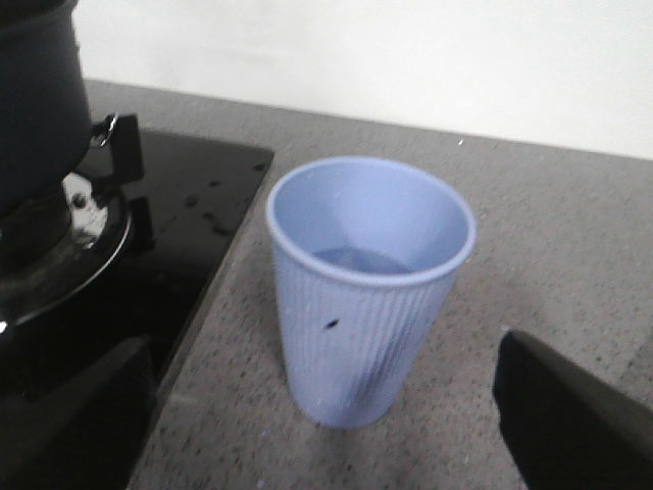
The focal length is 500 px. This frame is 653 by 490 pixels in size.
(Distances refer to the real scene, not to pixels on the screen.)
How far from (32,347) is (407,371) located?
189mm

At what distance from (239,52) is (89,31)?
15.3 cm

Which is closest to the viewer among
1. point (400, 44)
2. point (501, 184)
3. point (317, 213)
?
point (317, 213)

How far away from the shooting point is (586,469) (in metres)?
0.081

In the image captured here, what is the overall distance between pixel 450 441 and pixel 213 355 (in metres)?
0.128

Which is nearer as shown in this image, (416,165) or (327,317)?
(327,317)

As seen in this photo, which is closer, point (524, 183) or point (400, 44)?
point (524, 183)

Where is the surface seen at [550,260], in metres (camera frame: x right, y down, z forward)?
(0.159, 0.019, 0.362)

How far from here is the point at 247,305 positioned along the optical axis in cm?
30.0

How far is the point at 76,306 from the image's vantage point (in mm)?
279

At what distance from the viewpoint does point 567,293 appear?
33.5 cm

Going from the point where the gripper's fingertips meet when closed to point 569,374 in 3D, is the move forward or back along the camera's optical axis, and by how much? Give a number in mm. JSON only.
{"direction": "back", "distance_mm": 25}

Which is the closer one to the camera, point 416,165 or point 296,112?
point 416,165

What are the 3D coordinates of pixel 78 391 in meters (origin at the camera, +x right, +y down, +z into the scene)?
(-0.043, 0.027, 0.087)

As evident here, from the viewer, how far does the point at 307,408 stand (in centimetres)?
24.0

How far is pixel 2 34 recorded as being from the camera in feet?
0.680

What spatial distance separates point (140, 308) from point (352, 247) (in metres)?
0.127

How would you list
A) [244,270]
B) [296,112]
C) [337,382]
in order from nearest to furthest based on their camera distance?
[337,382] → [244,270] → [296,112]

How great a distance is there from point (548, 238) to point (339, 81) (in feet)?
0.843

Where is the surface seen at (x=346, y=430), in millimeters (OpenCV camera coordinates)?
(8, 94, 241)

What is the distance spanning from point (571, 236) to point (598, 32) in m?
0.203

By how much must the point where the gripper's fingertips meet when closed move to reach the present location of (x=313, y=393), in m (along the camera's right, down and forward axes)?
(-0.008, 0.040, 0.110)

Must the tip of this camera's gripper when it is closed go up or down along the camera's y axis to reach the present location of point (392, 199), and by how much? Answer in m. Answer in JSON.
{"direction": "up", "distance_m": 0.048}

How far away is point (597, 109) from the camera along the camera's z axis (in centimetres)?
49.9

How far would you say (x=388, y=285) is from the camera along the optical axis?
169mm

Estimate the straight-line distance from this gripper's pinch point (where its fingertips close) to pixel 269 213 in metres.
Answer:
0.088

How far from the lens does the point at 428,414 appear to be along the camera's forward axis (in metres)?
0.252
